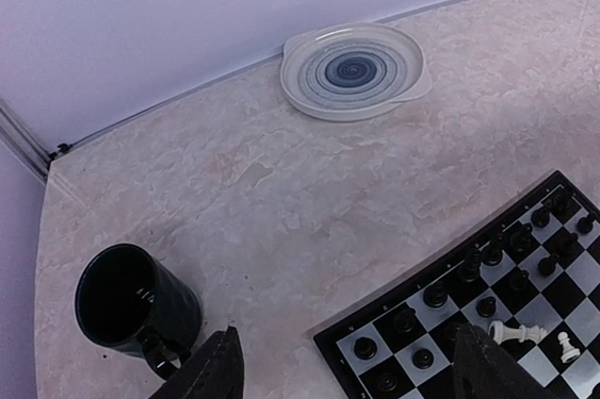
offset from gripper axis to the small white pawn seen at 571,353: Right by 17.1 cm / down by 13.9 cm.
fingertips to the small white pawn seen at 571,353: 23.1 cm.
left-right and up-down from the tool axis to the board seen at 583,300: Right by 20.0 cm / down by 12.9 cm.
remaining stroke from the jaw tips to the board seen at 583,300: 11.5 cm.
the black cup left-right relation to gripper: Left.
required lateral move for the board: Right.
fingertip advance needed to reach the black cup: 14.8 cm.
